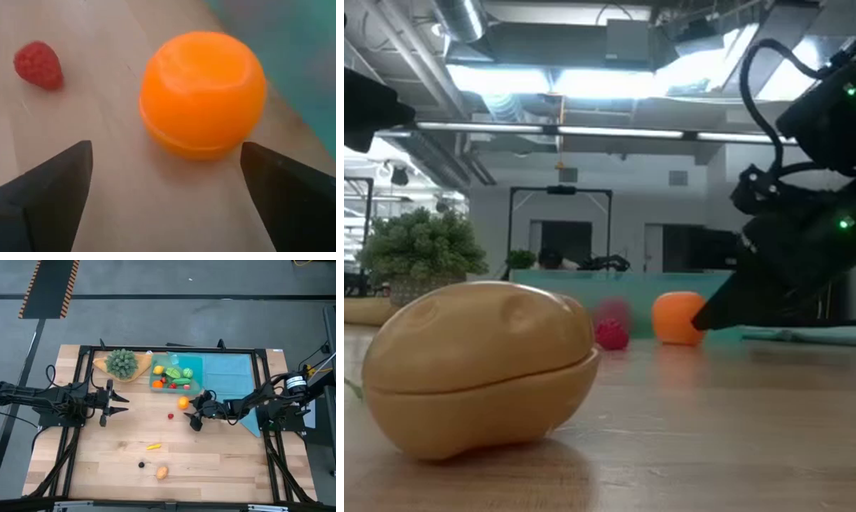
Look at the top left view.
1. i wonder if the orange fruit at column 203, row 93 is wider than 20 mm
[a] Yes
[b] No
[a] Yes
